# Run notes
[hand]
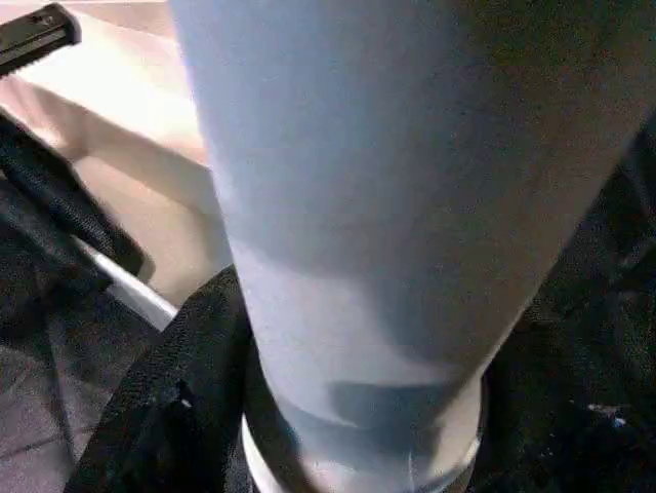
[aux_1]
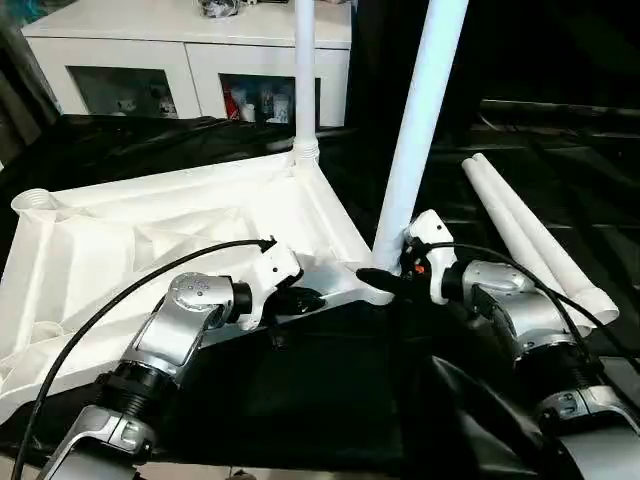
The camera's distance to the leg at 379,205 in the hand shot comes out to 44 millimeters.
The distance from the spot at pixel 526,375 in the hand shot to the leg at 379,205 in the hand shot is 50 millimeters.
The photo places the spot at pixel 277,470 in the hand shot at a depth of 85 millimeters.
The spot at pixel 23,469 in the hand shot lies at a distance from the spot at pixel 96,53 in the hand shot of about 287 millimeters.
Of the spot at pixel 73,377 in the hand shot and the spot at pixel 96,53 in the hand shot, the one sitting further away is the spot at pixel 96,53 in the hand shot.
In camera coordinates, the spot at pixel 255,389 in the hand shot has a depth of 87 millimeters.
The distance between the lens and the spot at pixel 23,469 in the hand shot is 146 millimeters.
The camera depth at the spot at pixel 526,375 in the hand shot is 73 millimeters.
